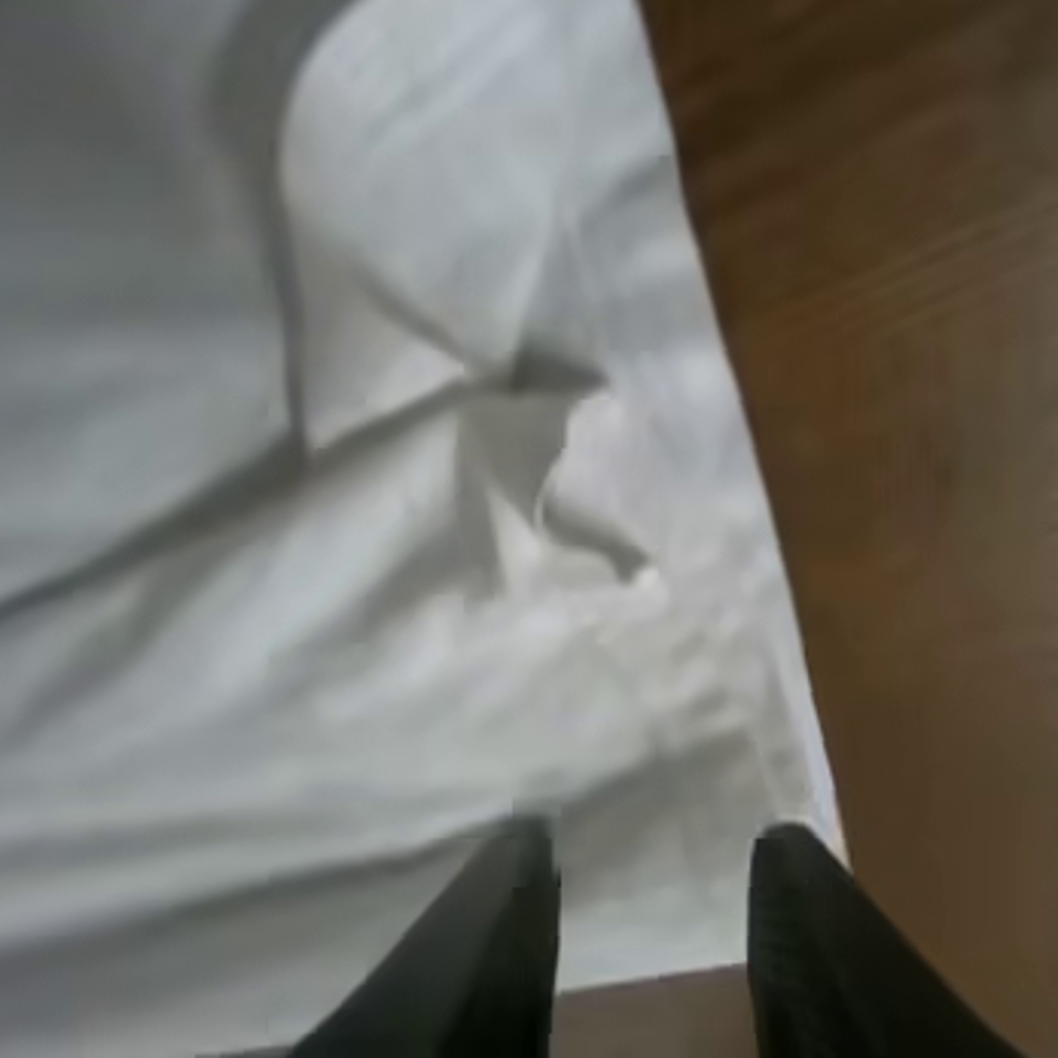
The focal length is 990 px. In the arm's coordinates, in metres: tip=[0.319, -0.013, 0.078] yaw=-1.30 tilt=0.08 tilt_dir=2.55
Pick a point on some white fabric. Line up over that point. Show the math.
White fabric: at (160, 635)
Going straight down, the gripper lands at: (685, 468)
Error right in the picture ≈ -0.106 m
Error up in the picture ≈ -0.043 m
Picture right, in the arm's axes = (cos(yaw), sin(yaw)) = (cos(-1.30), sin(-1.30)) = (0.267, -0.964)
Picture up, in the arm's axes = (-sin(yaw), cos(yaw)) = (0.964, 0.267)
Move = error right · picture right + error up · picture up = -0.106 · (0.267, -0.964) + (-0.043) · (0.964, 0.267) = (-0.070, 0.091) m
New position = tip + move = (0.319, -0.013) + (-0.070, 0.091) = (0.249, 0.078) m
Distance to move = √((-0.070)² + 0.091²) = 0.115 m
Lined up before moving (within 0.02 m)? 0.115 ≥ 0.02, so no
